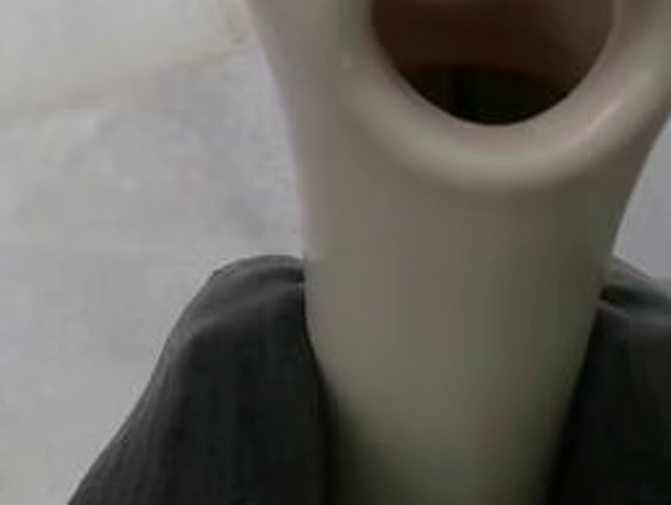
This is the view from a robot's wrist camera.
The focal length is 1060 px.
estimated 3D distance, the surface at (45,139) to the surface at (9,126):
23mm
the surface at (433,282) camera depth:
67mm
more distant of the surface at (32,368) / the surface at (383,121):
the surface at (32,368)
